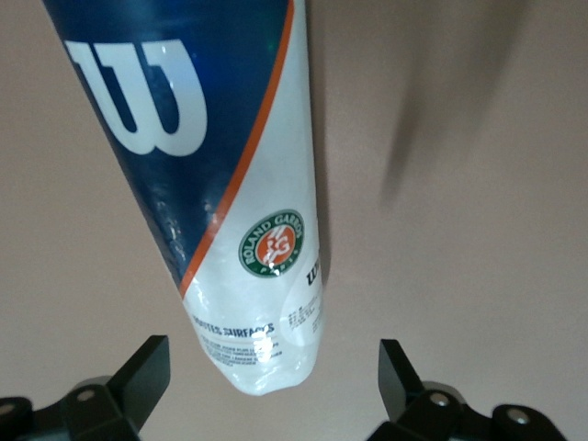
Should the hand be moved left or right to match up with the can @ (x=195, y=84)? left
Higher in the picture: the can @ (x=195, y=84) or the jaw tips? the can @ (x=195, y=84)
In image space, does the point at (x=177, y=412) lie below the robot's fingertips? yes
